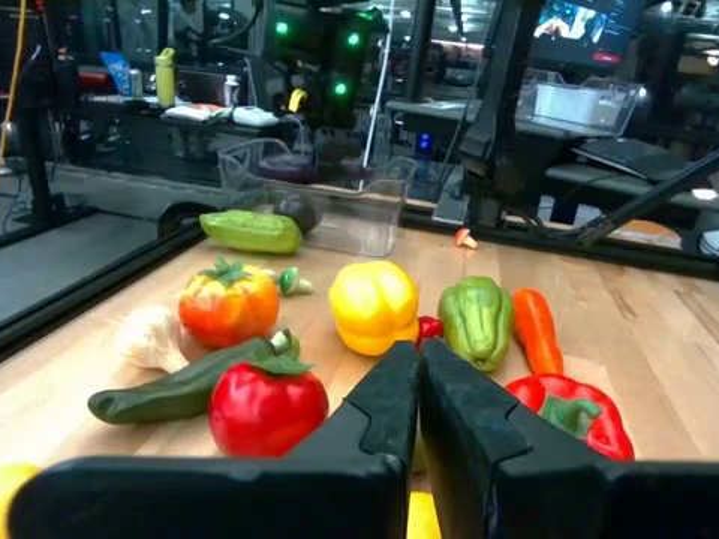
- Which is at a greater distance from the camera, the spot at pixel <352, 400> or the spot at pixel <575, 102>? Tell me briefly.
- the spot at pixel <575, 102>
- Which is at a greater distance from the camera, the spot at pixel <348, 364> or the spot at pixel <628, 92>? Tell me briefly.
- the spot at pixel <628, 92>
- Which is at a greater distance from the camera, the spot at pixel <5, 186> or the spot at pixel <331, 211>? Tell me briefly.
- the spot at pixel <5, 186>
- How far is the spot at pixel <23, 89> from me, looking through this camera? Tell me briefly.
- About 197.6 cm from the camera.
